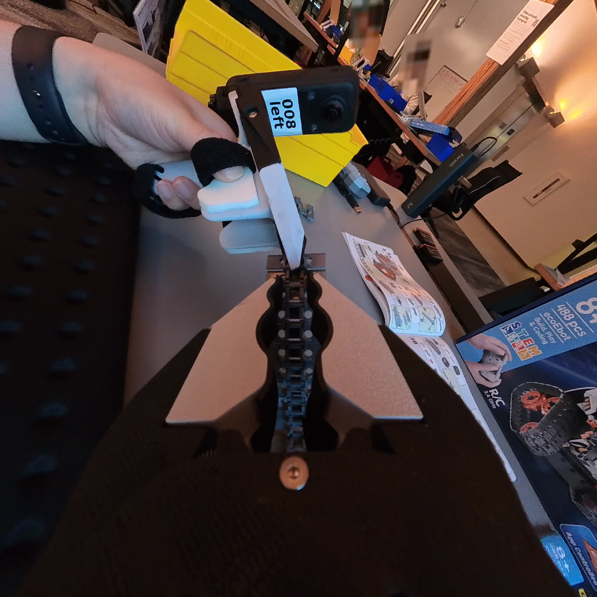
The surface at (219, 253) to the surface at (301, 360), how far?
A: 23 centimetres B: 34 centimetres C: 16 centimetres
C
Is the separation between the surface at (463, 154) and the camera under 80 centimetres?
A: Yes B: No
A
Is the surface at (219, 253) farther from the camera than the surface at (512, 387), or is it the other way around?
A: the surface at (512, 387) B: the surface at (219, 253)
A
